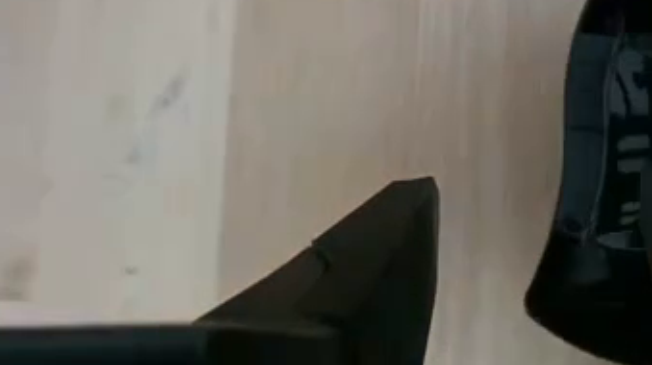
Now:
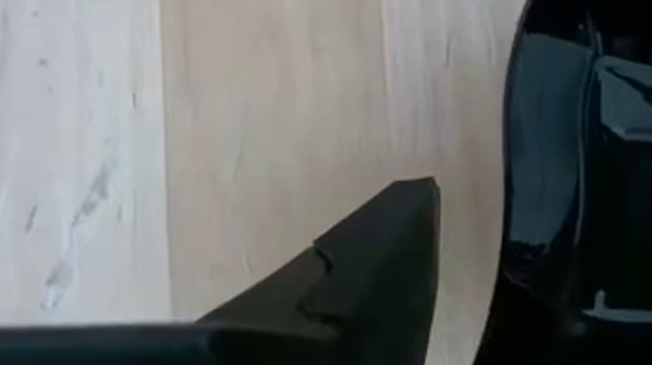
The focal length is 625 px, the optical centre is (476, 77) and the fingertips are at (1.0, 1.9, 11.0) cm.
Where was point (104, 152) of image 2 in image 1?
[181, 62]
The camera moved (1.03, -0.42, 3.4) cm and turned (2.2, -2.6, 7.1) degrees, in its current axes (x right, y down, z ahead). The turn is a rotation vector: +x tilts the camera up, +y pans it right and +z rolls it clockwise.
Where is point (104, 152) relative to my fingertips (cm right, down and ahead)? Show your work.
Match in image 1: (181, 62)
Lens distortion: small
With the camera's turn undone = (181, 62) rotated by (-2.2, 2.6, -7.1) degrees = (217, 120)
Disparity in x = 217 - 104 = 113 px
Pixels from centre = 217 - 476 = -259 px
Depth = (focal length × move right - pixels from centre × move ahead) / disparity = (625 × 1.03 - (-259) × 3.4) / 113 = (643.75 - (-880.6)) / 113 = 1524.35 / 113 = 13.5 cm
Right of the camera = (x - centre x) × depth / focal length = (104 - 476) × 13.5 / 625 = -8.0 cm
Down from the camera = (y - centre y) × depth / focal length = (152 - 77) × 13.5 / 625 = 1.6 cm
Offset = (right, down, depth) - fingertips = (-8.0, 1.6, 13.5) - (1.0, 1.9, 11.0) = (-9.0, -0.3, 2.5) cm
If I closed now, would that point be between the fingertips? no
